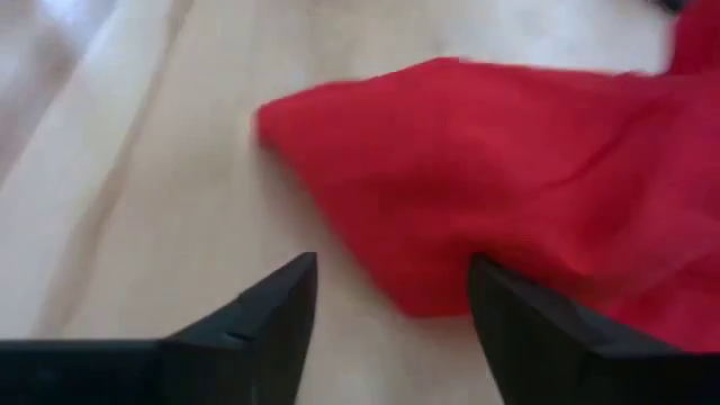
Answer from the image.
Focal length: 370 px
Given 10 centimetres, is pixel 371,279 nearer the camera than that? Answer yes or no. No
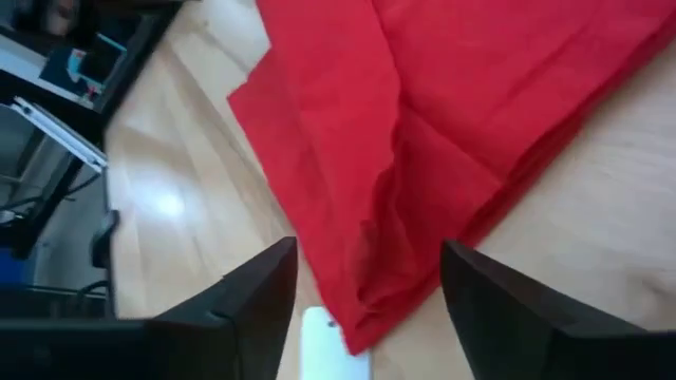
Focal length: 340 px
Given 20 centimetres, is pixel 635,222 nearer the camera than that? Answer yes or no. Yes
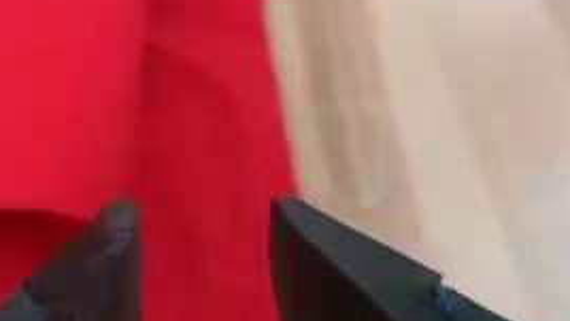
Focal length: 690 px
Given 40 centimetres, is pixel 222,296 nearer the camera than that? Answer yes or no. Yes
